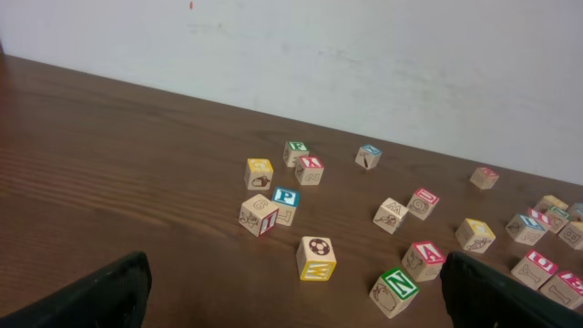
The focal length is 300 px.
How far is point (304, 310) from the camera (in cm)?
26.3
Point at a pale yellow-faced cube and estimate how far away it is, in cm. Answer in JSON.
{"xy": [475, 235], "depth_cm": 37.2}
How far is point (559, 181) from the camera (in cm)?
67.5
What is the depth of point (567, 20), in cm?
51.5
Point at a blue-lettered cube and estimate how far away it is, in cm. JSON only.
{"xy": [286, 196], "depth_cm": 34.4}
